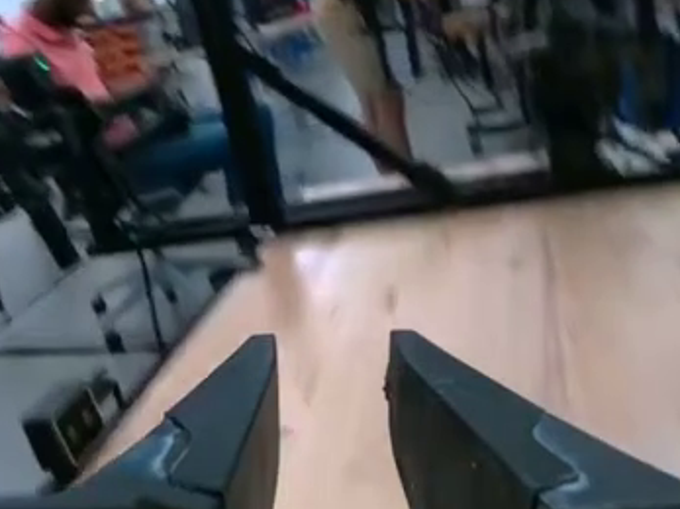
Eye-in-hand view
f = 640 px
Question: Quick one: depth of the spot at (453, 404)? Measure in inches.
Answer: Close to 3.2 inches.

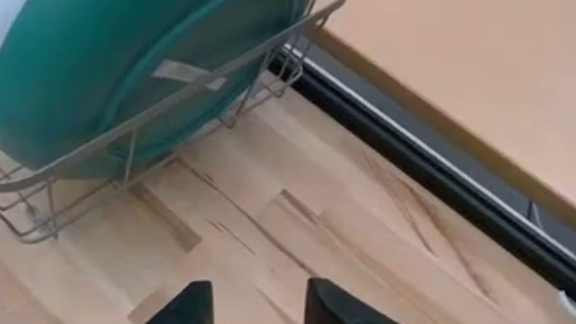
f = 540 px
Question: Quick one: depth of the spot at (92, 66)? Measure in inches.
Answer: Close to 10.0 inches.

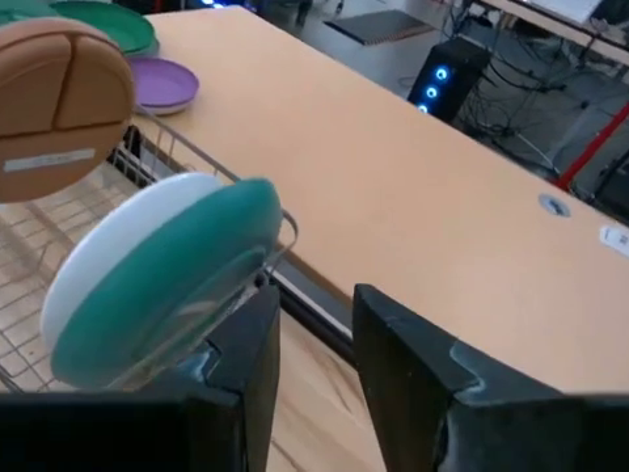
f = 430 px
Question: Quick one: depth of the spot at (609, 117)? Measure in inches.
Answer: Close to 107.5 inches.

